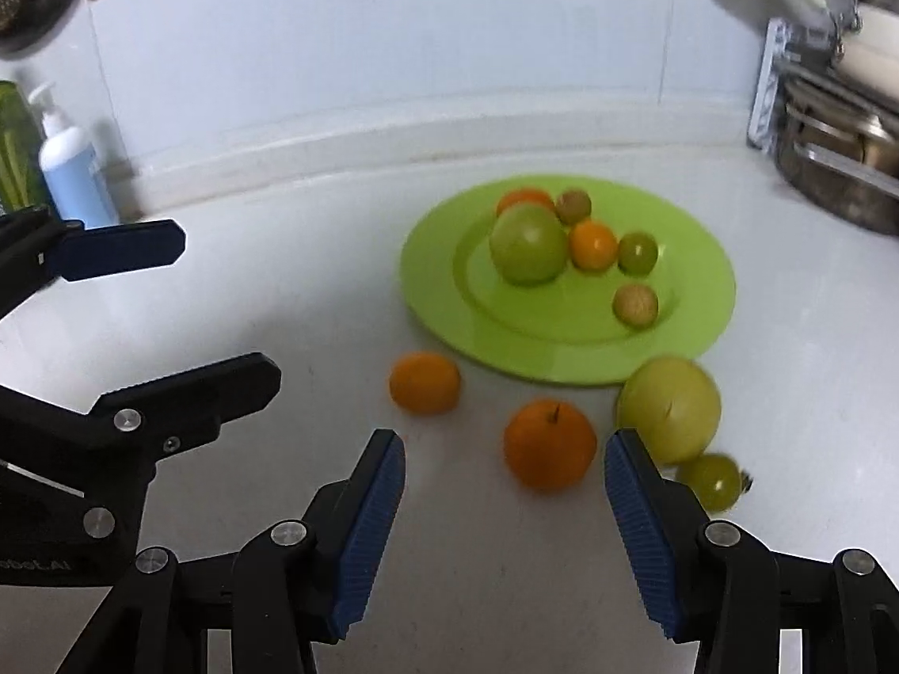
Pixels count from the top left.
Query: If a depth cutoff kept only the closer of the large yellow-green fruit at column 666, row 401 and the big green fruit at column 526, row 240, would the large yellow-green fruit at column 666, row 401 be kept?
Result: Yes.
Query: If the large yellow-green fruit at column 666, row 401 were pushed sideways until it fit snugly against the big green fruit at column 526, row 240, which way would it travel in the photo, right or left?
Result: Left.
Query: Viewed upside down, would the large yellow-green fruit at column 666, row 401 look lower in the photo than the big green fruit at column 526, row 240?
Result: No.
Query: If the photo is revealed on screen with an upward wipe, which of the big green fruit at column 526, row 240 or the large yellow-green fruit at column 666, row 401 shows up first?
Result: The large yellow-green fruit.
Query: To make the large yellow-green fruit at column 666, row 401 bump the big green fruit at column 526, row 240 by a sideways shove, should the shove go rightward or leftward, as the camera sees it?
Result: Leftward.
Query: Someone ordered these by distance from the lens, farthest first: the big green fruit at column 526, row 240, then the large yellow-green fruit at column 666, row 401. Is that correct or wrong?
Result: Correct.
